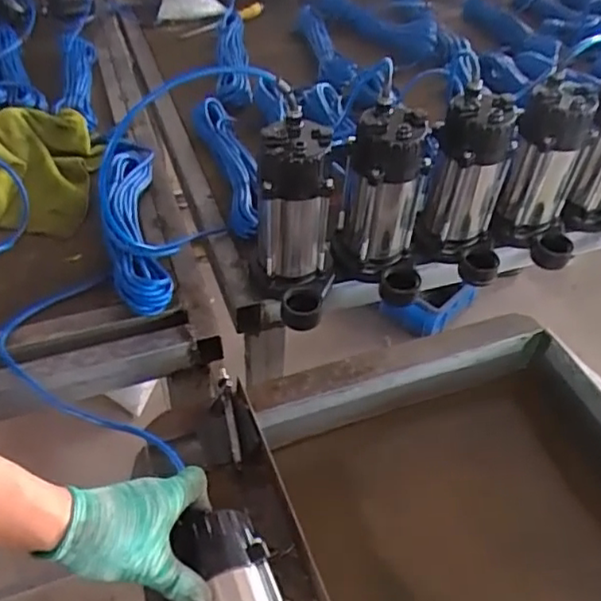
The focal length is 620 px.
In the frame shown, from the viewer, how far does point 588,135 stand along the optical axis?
87.9 cm

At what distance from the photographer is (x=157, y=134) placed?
123.0 cm

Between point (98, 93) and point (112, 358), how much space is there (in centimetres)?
68.3

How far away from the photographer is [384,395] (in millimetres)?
838

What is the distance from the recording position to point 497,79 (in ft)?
4.456

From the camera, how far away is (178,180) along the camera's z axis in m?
1.163

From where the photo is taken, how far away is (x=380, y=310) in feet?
6.143

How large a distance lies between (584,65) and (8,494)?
4.682ft

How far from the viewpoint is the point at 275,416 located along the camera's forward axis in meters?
0.780

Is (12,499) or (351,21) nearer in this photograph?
(12,499)

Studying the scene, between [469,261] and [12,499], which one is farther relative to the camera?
[469,261]

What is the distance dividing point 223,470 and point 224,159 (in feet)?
1.961

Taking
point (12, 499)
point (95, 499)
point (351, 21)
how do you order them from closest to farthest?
point (12, 499)
point (95, 499)
point (351, 21)

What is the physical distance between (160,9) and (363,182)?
1127 mm

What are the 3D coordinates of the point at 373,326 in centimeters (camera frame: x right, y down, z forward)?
(22.3, 7.9, 191.6)

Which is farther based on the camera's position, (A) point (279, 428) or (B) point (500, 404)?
(B) point (500, 404)

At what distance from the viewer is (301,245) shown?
0.912 m

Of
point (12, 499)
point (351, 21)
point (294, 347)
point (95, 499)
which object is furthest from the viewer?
point (294, 347)

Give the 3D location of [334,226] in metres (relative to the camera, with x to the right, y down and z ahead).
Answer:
(0.052, -0.114, 0.958)

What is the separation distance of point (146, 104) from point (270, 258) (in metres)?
0.556

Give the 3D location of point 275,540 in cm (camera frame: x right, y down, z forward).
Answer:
(-2.5, 24.5, 63.5)

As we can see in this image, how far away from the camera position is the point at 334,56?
4.405ft

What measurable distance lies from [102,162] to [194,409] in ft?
1.667
